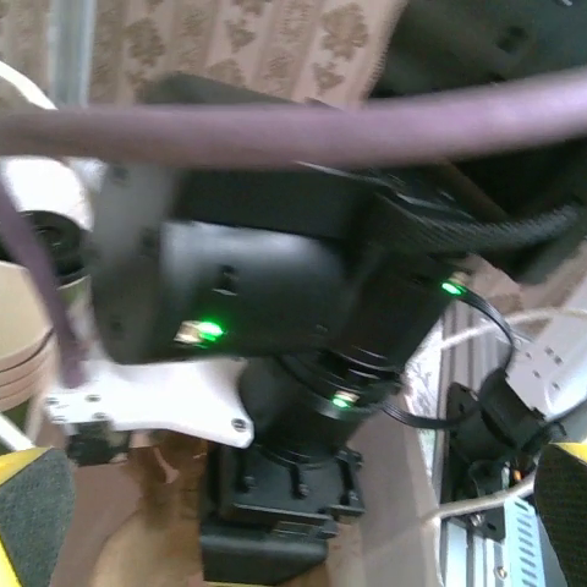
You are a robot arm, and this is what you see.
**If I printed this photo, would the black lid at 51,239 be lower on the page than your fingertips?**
No.

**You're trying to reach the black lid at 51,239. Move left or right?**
left

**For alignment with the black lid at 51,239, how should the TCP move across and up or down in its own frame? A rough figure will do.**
Left by 0.21 metres and down by 0.06 metres.

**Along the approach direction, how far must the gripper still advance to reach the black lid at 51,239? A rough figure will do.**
Roughly 0.32 metres.

